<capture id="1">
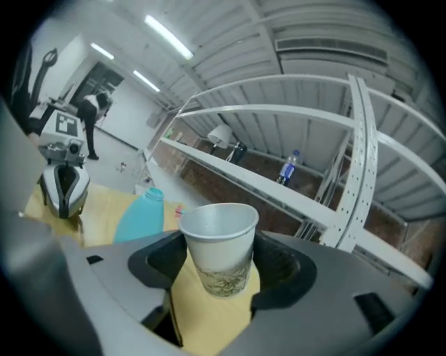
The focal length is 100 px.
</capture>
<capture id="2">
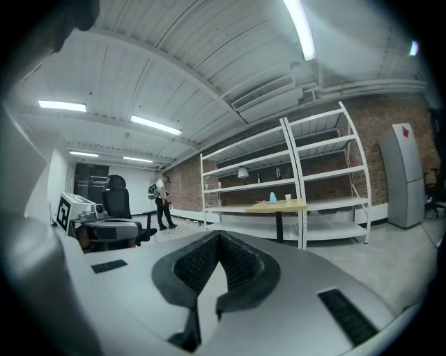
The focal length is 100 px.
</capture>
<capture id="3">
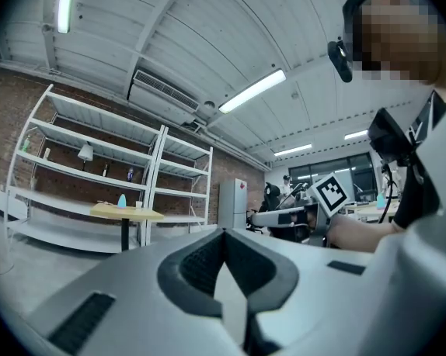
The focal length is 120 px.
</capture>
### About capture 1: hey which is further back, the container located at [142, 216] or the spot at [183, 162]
spot at [183, 162]

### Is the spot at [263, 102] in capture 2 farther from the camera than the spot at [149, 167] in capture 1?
Yes.

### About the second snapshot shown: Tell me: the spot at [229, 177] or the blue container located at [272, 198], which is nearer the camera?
blue container located at [272, 198]

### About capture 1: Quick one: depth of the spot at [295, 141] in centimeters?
62.2

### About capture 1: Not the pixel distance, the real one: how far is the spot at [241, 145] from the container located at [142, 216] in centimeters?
64.4

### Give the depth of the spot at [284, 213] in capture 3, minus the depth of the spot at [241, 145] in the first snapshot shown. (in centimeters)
-46.0

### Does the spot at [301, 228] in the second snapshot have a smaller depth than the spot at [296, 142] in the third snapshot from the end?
No.

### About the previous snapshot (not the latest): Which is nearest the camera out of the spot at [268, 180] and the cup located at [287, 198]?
cup located at [287, 198]

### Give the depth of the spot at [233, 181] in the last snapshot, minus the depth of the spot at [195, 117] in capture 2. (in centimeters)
51.9

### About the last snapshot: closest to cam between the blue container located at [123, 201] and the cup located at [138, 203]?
blue container

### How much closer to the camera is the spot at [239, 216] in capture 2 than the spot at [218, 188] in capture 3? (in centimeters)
67.6

